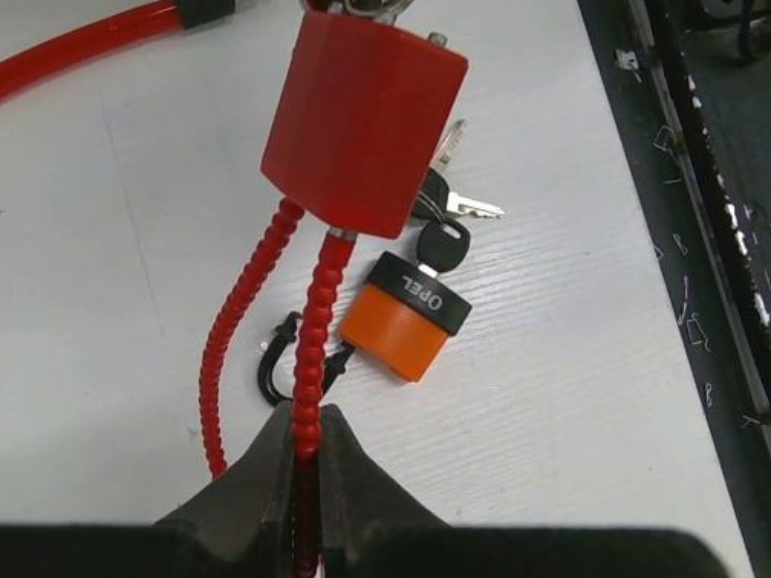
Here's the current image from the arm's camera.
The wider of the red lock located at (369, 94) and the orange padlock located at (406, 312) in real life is the orange padlock.
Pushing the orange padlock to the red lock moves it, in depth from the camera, closer
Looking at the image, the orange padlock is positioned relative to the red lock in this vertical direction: down.
